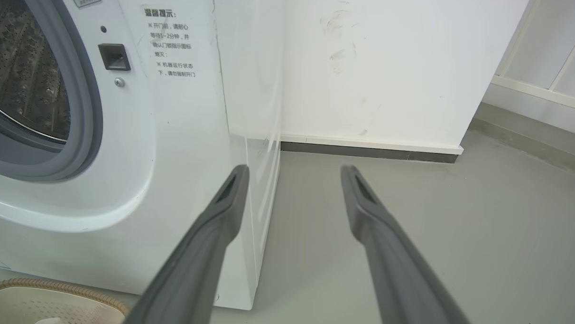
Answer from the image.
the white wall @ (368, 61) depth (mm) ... 741
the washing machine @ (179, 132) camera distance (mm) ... 218
